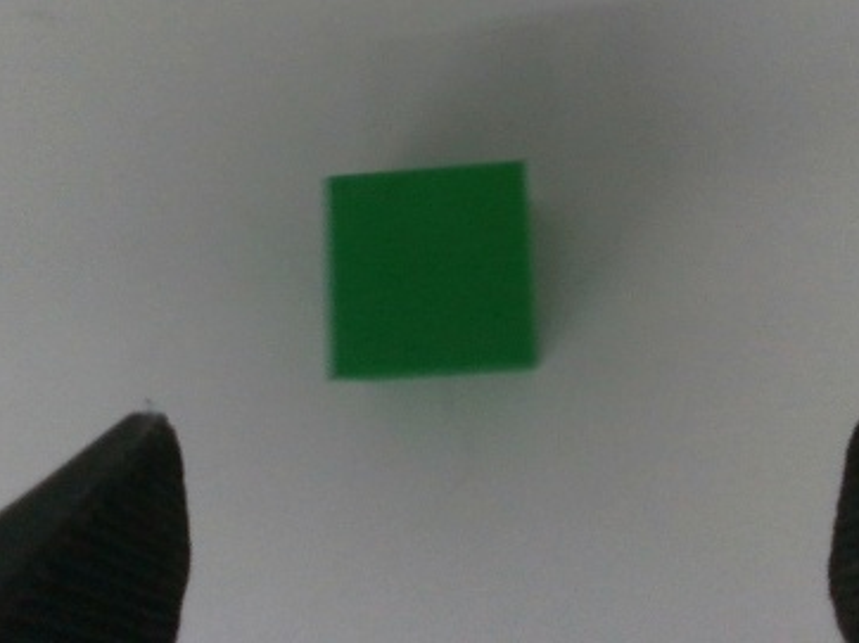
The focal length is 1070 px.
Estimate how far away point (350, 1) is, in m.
0.324
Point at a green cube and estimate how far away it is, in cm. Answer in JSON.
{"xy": [433, 285], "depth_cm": 25.9}
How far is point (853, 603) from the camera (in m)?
0.114
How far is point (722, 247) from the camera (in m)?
0.304
